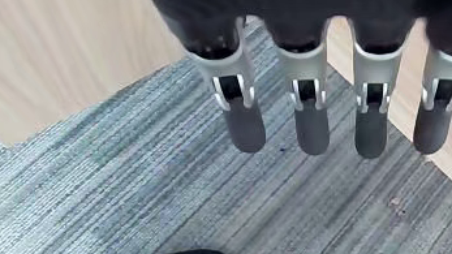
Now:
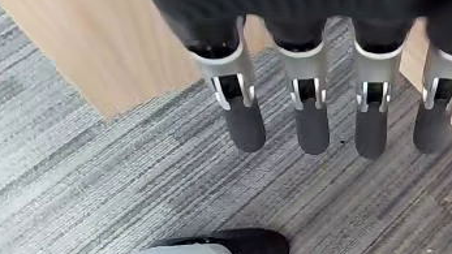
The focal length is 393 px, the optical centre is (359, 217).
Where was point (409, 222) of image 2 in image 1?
[358, 228]
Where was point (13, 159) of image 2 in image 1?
out of view
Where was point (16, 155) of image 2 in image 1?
out of view
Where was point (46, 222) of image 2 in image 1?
out of view
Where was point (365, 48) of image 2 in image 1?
on the gripper
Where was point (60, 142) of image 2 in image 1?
out of view
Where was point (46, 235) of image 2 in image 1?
out of view
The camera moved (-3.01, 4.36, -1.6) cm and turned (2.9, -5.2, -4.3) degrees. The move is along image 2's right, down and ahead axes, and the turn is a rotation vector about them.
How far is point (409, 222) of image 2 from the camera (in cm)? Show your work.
In image 1: (358, 228)
Lens distortion: small
Corrected for the turn = (358, 228) rotated by (-2.9, 5.2, 4.3) degrees = (392, 249)
Disparity in y = 249 − 222 = 27 px
Pixels from centre = 249 − 217 = 32 px
Depth = (focal length × move down − pixels from centre × move ahead) / disparity = (393 × 4.36 − 32 × (-1.6)) / 27 = (1713.48 − (-51.2)) / 27 = 1764.68 / 27 = 65.4 cm
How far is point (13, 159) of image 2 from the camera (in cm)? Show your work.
In image 1: out of view, so can't triangulate
Estimated depth ≈ 54.5 cm
